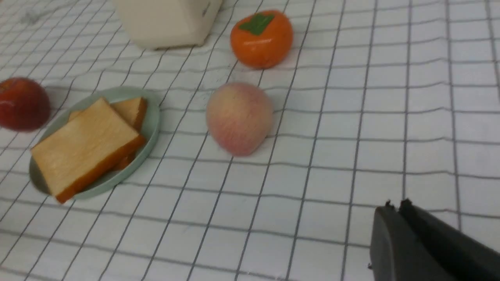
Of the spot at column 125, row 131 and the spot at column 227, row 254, the spot at column 227, row 254 is lower.
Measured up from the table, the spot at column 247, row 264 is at 0.000 meters.
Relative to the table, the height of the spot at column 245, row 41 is 0.053 meters.
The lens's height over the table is 0.320 meters.
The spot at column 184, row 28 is 0.050 meters above the table.
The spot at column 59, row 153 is 0.034 meters above the table.
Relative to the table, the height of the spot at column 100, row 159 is 0.034 meters.
